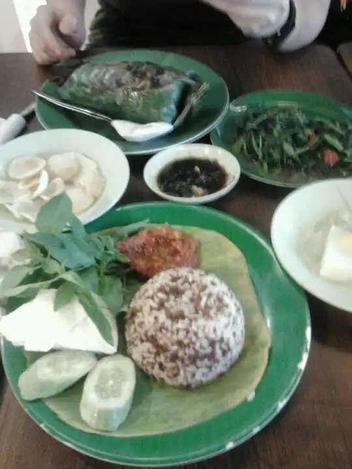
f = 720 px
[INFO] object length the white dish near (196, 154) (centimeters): 10
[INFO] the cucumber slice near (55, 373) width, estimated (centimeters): 3
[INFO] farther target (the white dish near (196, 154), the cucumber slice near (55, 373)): white dish
